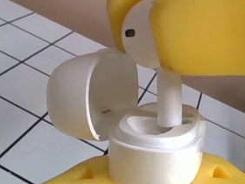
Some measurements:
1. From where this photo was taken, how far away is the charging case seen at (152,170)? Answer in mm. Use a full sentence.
From the lens, the charging case seen at (152,170) is about 73 millimeters away.
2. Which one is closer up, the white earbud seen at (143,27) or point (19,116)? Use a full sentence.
Between the white earbud seen at (143,27) and point (19,116), the lens is nearest to the white earbud seen at (143,27).
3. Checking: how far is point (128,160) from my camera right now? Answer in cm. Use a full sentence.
In camera coordinates, point (128,160) has a depth of 7.4 centimeters.
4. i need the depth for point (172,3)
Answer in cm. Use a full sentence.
Measured from the camera, point (172,3) is 6.6 centimeters away.
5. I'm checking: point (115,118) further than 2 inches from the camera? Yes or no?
Yes.
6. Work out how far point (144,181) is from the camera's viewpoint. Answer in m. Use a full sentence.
Looking through the camera, point (144,181) is about 0.074 meters away.
